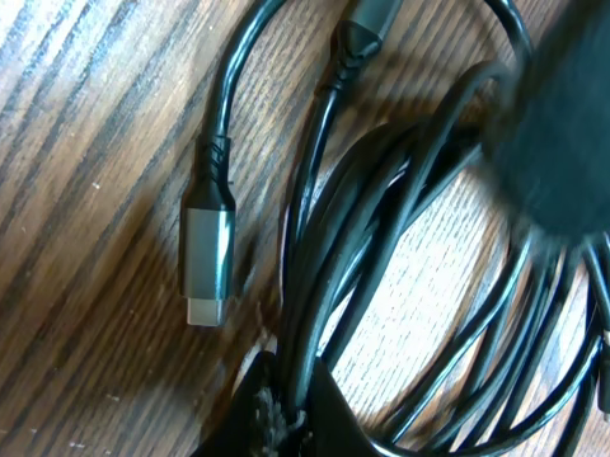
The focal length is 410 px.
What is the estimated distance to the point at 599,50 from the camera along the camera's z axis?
0.130 ft

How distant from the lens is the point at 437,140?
9.6cm

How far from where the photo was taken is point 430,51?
0.114m

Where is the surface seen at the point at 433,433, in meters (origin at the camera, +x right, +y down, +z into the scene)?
(0.045, 0.072, 0.144)

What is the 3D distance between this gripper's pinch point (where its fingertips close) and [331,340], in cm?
1.8

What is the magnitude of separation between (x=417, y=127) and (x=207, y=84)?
5.0cm

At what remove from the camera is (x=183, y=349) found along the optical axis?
0.324ft

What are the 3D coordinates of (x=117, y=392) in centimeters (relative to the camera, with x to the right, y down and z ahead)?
(-4.3, 3.8, 9.4)

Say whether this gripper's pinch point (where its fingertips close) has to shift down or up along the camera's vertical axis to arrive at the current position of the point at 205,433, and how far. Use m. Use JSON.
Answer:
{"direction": "down", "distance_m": 0.019}

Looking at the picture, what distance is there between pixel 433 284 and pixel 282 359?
6.6 centimetres

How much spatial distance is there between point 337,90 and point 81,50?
0.185 ft

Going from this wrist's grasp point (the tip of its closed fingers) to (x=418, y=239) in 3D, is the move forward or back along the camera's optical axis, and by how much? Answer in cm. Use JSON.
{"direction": "forward", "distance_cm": 3.0}

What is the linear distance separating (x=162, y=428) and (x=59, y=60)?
85 mm

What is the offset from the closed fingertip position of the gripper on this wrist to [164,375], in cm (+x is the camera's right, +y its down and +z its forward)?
(-3.1, 0.1, 0.3)

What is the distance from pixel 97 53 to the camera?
7.9 centimetres

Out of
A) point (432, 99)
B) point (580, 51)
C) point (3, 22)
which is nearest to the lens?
point (580, 51)

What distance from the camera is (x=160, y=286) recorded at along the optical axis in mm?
94

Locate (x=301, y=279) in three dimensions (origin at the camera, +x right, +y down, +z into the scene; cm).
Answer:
(-0.1, 1.1, 9.1)

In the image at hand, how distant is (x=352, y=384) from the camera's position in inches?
4.93

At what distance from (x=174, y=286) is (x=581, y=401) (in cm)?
18.3

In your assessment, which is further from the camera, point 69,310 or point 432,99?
point 432,99

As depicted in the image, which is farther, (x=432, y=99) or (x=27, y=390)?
(x=432, y=99)

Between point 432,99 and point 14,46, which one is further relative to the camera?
point 432,99

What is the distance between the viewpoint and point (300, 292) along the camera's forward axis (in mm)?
89

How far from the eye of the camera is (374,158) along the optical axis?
0.316 ft

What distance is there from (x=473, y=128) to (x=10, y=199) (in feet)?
0.355

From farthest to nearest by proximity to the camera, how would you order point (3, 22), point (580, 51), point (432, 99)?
point (432, 99) → point (3, 22) → point (580, 51)
